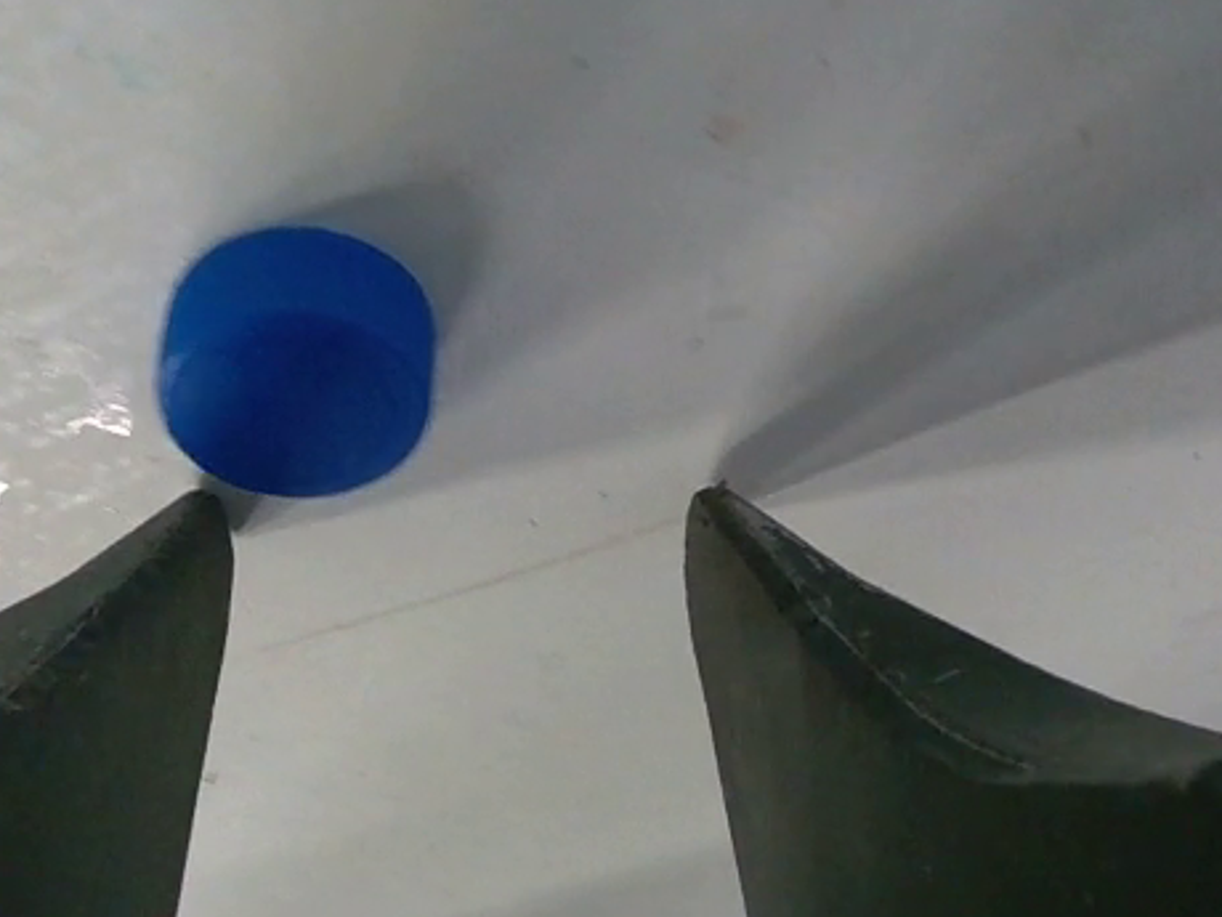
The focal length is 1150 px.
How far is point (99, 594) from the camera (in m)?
0.10
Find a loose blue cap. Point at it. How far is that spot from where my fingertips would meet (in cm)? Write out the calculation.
Where the fingertips would meet: pixel (452, 506), depth ≈ 14.9 cm
Loose blue cap: pixel (296, 362), depth ≈ 11.5 cm
Ahead = object depth − fingertip depth = 11.5 − 14.9 = -3.4 cm
Right of the fingertips ≈ -1.6 cm
Down from the fingertips ≈ -1.8 cm
Straight-line distance = √(ahead² + right² + down²) = √((-3.4)² + (-1.6)² + (-1.8)²) = 4.2 cm
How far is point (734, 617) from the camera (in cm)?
11.8
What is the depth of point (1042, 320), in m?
0.13
